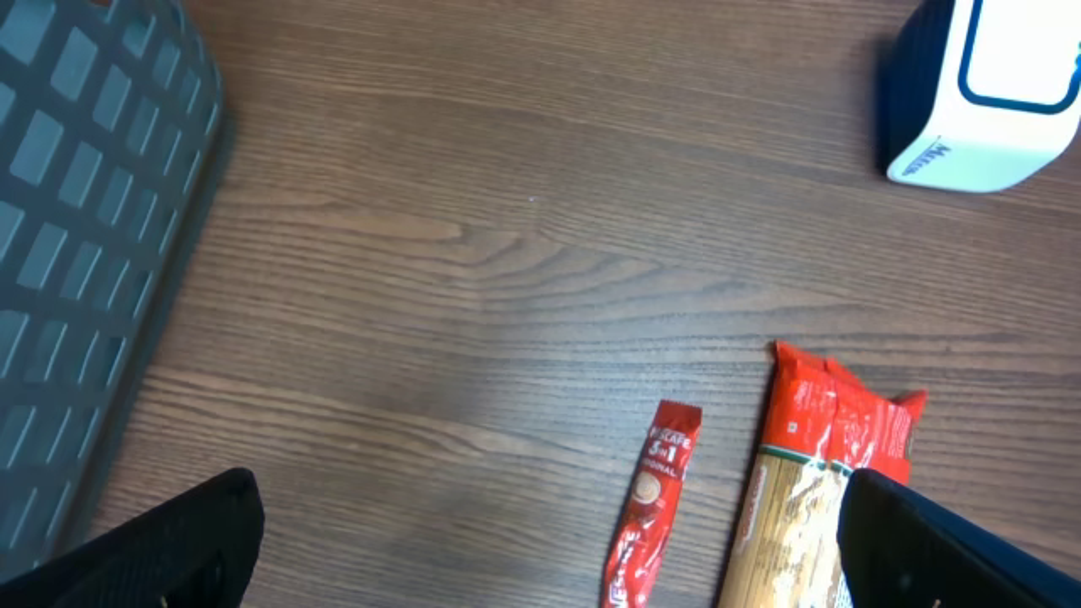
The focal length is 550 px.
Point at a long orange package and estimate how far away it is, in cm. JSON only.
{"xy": [632, 568], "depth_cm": 30.5}
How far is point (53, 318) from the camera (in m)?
0.229
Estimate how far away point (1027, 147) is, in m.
0.326
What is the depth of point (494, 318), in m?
0.343
